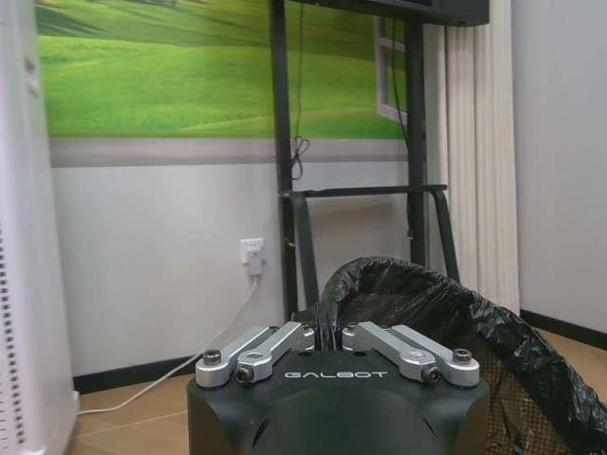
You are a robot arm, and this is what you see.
Checking the spot at pixel <505, 299> against the spot at pixel <212, 69>, the one with less depth is the spot at pixel <212, 69>.
The estimated distance from the spot at pixel <414, 214> to the spot at pixel <212, 69> is 87 centimetres.
The real-world distance between the spot at pixel <505, 299> and the spot at pixel <128, 280> is approximately 141 centimetres.
